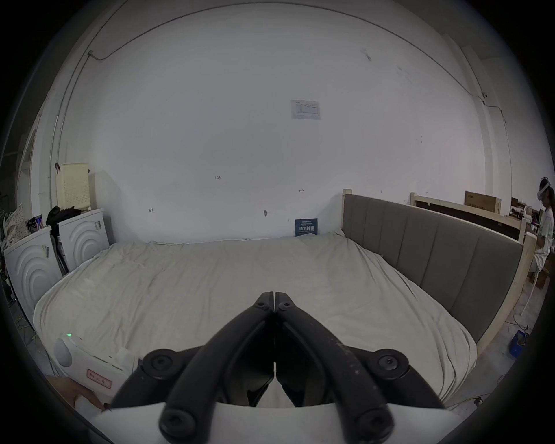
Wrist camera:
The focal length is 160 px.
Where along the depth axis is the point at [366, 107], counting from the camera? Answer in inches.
42.0 inches
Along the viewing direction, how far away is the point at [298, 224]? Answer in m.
1.259 metres
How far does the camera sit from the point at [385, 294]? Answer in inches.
18.4 inches
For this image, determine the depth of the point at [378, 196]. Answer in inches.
49.7 inches
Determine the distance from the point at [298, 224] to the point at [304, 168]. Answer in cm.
42.9 centimetres
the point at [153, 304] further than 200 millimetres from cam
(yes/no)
yes
